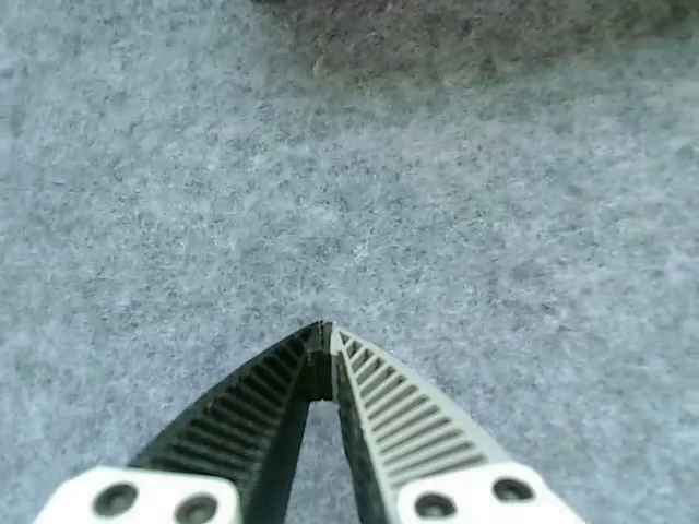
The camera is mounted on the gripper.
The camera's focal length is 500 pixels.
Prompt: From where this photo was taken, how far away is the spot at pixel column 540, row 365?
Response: ~124 millimeters

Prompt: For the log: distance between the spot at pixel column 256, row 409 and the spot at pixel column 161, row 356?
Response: ~47 millimeters

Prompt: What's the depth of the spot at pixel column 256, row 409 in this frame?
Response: ~94 millimeters

